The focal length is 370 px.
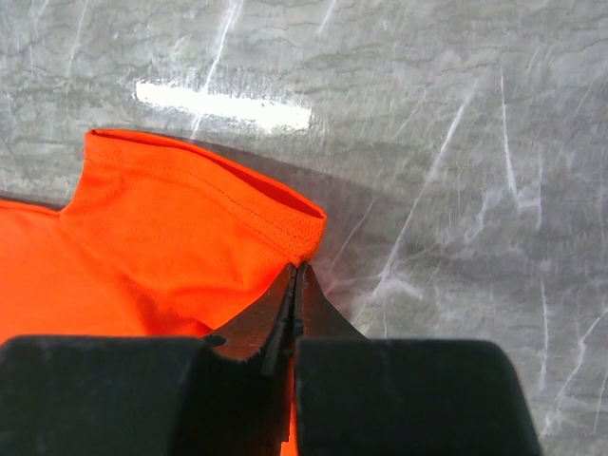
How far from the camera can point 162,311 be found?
21.2 cm

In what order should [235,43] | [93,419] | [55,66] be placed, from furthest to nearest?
[55,66] > [235,43] > [93,419]

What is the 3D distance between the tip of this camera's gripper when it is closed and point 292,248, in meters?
0.022

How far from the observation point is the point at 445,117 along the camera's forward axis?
0.517ft

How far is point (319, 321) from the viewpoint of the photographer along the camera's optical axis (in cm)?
8.8

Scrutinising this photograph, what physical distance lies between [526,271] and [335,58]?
4.99 inches

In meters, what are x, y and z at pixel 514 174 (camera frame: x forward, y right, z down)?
(0.157, 0.086, -0.022)

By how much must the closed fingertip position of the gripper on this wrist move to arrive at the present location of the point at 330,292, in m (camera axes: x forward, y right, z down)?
(0.043, 0.015, 0.015)

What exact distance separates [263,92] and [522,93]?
0.362 ft

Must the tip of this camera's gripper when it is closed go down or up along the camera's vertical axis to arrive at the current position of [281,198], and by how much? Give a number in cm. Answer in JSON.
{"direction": "up", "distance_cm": 3.2}

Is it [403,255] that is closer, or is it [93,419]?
[93,419]

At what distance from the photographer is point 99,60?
0.189 metres

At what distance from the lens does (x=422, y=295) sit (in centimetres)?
18.1

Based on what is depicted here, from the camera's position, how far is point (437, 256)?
17.4 cm

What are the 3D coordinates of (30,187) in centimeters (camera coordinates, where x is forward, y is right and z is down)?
(22.2, -16.8, -2.3)

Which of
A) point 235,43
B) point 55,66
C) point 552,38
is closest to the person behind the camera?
point 552,38

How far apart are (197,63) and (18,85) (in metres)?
0.111

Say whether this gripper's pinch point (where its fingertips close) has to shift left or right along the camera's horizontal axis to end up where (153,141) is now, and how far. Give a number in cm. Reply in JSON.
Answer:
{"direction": "left", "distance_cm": 7.5}

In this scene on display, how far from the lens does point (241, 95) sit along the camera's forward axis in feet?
0.578

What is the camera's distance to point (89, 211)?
8.10 inches

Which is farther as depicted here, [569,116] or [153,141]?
[153,141]

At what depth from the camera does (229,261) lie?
190 millimetres

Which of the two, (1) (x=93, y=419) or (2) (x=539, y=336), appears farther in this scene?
(2) (x=539, y=336)

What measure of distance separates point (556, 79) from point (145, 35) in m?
0.183

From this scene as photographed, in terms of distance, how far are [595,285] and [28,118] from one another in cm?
30.1

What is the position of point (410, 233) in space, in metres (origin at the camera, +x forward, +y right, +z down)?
(0.174, 0.046, 0.003)

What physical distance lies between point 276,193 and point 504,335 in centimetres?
12.7
